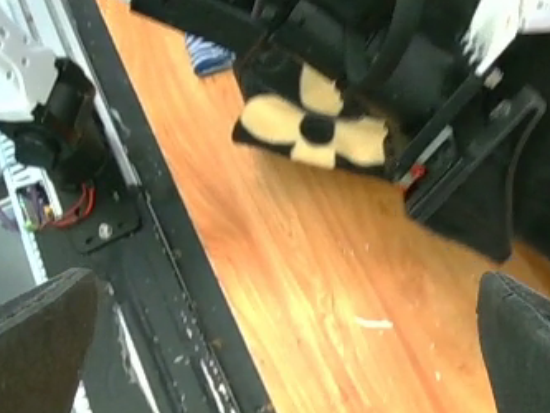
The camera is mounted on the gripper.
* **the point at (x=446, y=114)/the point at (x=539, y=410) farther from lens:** the point at (x=446, y=114)
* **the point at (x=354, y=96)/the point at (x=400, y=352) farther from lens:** the point at (x=400, y=352)
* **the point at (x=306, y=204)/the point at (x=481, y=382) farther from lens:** the point at (x=306, y=204)
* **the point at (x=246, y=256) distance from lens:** 62.0 cm
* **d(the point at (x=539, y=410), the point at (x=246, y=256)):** 51.8 cm
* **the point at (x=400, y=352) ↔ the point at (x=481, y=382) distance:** 7.2 cm
